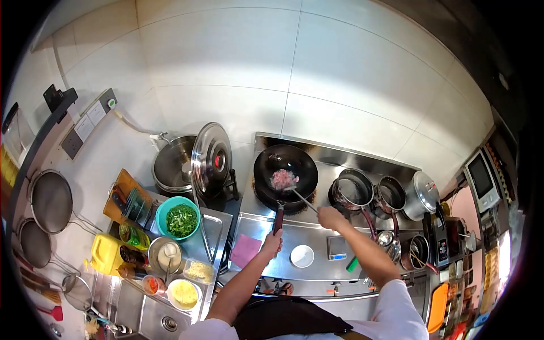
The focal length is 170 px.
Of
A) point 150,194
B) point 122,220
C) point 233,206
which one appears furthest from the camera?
point 233,206

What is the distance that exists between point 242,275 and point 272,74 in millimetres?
889

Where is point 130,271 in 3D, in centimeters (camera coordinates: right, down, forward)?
(-58.2, 43.3, 49.2)

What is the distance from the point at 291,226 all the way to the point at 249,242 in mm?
232

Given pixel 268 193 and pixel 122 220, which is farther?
pixel 268 193

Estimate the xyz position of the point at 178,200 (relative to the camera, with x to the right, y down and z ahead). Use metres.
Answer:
(-0.430, 0.143, 0.781)

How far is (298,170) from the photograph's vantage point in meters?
0.91

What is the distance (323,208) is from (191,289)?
678 millimetres

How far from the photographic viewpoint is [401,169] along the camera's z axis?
1.07 meters

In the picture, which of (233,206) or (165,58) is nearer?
(165,58)

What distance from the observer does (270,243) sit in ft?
1.93

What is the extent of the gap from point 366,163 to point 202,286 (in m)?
1.29

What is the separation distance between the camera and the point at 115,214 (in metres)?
0.53

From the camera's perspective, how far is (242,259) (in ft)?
2.47

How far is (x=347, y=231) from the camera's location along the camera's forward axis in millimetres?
438

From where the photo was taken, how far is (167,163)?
0.99 m

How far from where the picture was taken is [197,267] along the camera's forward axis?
2.185ft

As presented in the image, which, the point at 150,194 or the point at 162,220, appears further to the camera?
the point at 150,194

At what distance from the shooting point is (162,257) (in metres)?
0.66

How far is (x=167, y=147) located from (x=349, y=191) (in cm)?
114.1

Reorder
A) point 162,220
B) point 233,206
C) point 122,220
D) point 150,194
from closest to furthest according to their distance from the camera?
point 122,220 < point 162,220 < point 150,194 < point 233,206

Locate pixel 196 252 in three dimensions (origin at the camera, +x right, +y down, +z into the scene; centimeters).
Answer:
(-32.5, 38.7, 72.2)

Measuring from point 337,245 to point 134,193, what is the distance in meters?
1.02
